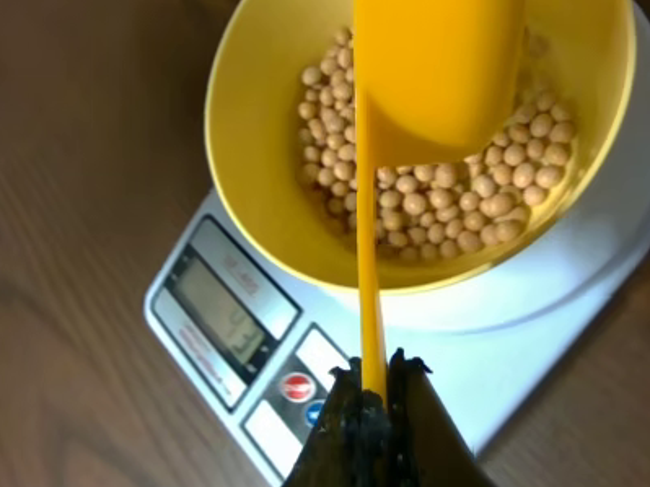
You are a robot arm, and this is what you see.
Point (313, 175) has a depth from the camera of 7 inches.
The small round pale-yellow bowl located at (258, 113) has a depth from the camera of 7 inches.
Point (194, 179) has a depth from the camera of 11 inches.
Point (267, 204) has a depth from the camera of 6 inches.
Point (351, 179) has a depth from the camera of 7 inches.
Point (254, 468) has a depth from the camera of 9 inches.
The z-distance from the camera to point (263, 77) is 7 inches.
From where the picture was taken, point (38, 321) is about 12 inches away.
